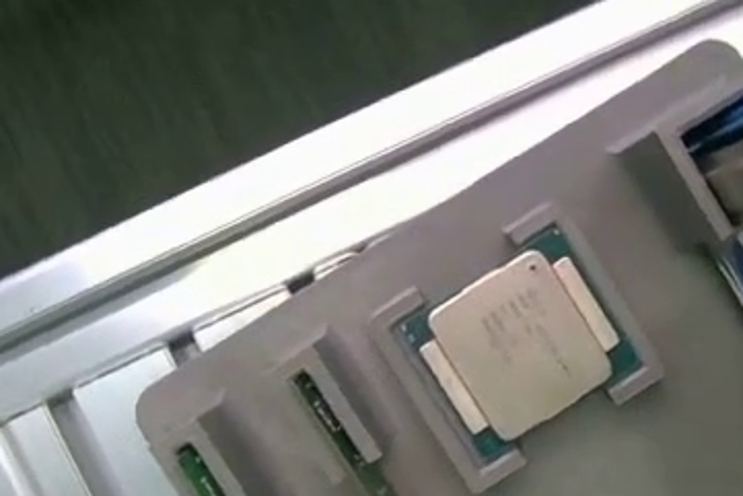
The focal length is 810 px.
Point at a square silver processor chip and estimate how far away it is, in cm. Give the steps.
Position in the image: (517, 338)
Endpoints: (479, 279), (561, 409)
Size in the image = sqrt((561 - 479)**2 + (409 - 279)**2) = 154 px
Actual size ~ 4.3 cm
Depth = focal length * actual size / size in the image = 810 * 4.3 / 154 = 22.6 cm
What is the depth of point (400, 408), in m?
0.24
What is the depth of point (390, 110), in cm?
24.2
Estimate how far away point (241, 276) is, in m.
0.24
